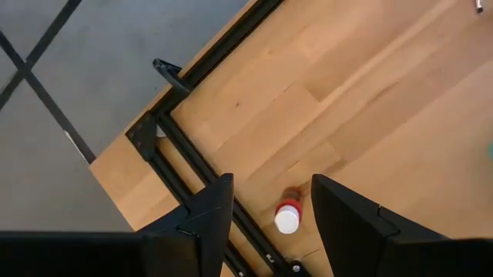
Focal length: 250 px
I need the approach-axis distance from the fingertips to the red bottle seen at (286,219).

5.4 in

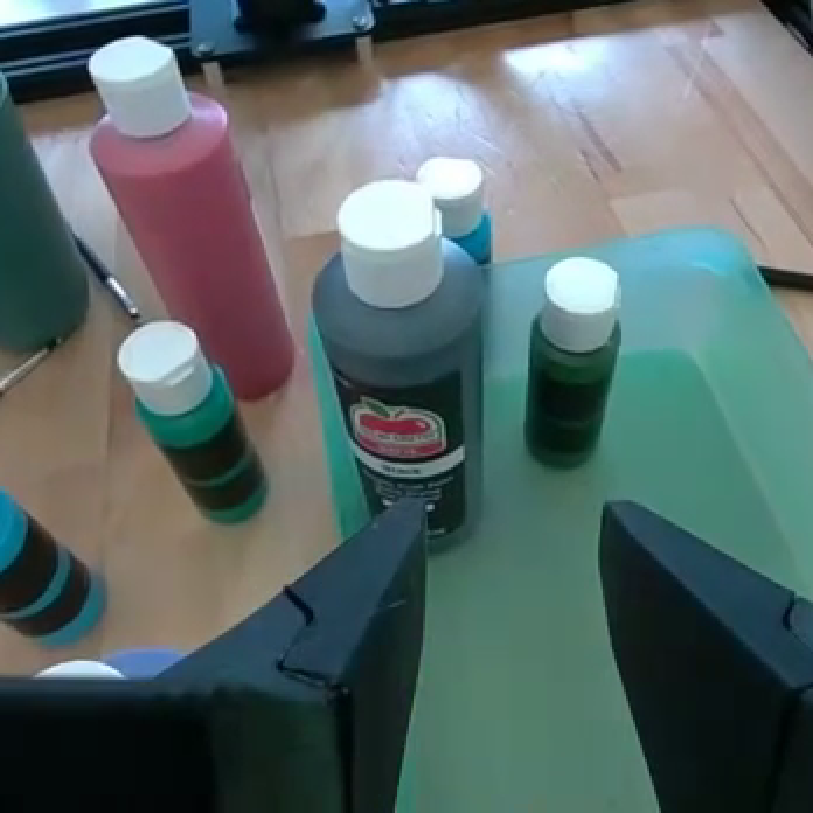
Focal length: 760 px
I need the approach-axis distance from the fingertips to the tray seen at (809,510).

7.4 in

